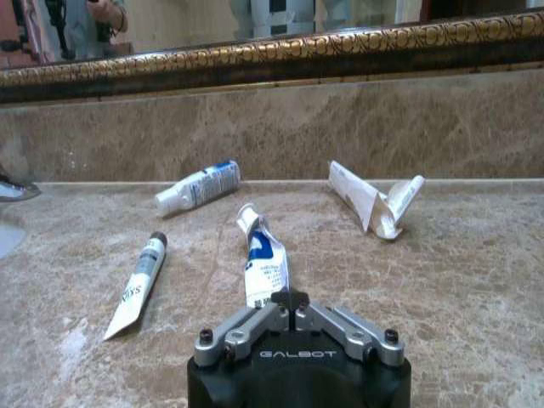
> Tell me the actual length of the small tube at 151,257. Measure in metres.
0.109 metres
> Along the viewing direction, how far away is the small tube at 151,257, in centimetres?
29.0 centimetres
